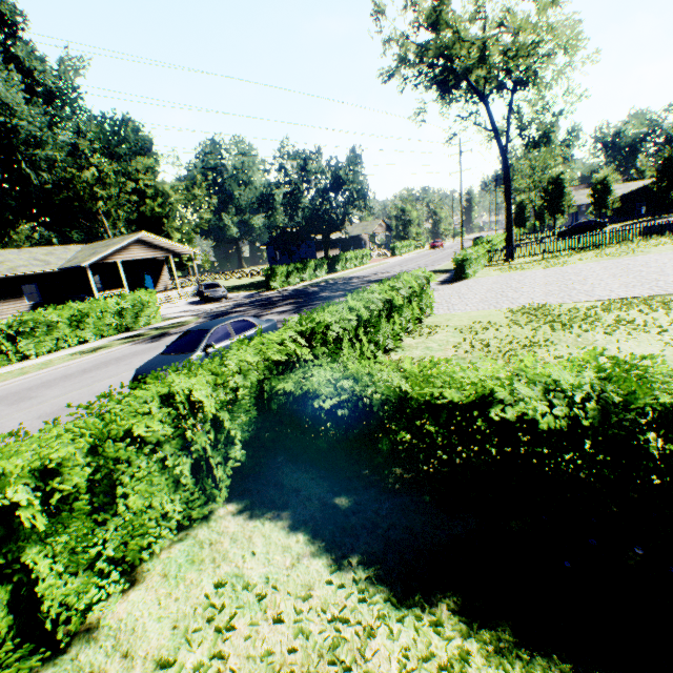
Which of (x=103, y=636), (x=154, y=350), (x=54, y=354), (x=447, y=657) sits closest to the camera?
(x=447, y=657)

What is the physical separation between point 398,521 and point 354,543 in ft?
2.10

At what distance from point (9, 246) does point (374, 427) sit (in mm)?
101138

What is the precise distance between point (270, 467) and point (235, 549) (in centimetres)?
161

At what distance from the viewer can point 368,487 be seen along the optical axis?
5062 mm

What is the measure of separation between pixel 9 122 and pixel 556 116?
51.0 meters

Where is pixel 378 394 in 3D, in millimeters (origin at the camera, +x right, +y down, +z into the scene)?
(572, 804, 4633)

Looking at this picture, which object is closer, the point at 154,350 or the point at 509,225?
the point at 154,350

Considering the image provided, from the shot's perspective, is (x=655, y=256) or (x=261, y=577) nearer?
(x=261, y=577)

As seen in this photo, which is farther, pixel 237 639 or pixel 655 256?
pixel 655 256

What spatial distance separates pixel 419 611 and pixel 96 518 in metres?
3.55

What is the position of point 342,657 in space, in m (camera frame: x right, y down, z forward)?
(0.05, 2.89, 3.03)

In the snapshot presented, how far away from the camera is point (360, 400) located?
15.7 feet

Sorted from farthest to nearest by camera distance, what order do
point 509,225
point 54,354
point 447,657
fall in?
1. point 509,225
2. point 54,354
3. point 447,657

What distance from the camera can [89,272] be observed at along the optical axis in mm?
27250

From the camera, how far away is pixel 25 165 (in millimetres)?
35906

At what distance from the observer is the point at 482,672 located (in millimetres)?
2799

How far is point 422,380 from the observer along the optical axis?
4.89m

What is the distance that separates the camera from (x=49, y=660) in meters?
3.31

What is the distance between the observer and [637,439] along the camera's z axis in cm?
335

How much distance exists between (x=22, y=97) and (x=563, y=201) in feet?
201

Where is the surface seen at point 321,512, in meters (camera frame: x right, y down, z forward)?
(-0.21, 2.46, 4.70)

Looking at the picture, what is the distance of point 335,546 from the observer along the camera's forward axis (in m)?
4.15
